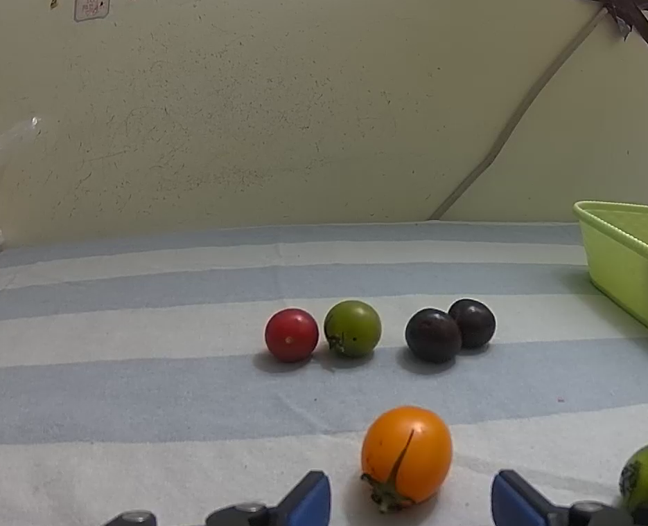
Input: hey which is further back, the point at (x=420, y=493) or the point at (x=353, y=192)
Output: point at (x=353, y=192)
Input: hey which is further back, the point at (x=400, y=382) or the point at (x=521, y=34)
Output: point at (x=521, y=34)
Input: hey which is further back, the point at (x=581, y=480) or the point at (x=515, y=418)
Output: point at (x=515, y=418)
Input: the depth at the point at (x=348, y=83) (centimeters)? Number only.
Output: 45.2
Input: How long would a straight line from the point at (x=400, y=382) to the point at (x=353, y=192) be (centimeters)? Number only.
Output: 29.3
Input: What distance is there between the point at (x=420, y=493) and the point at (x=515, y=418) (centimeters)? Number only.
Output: 7.2
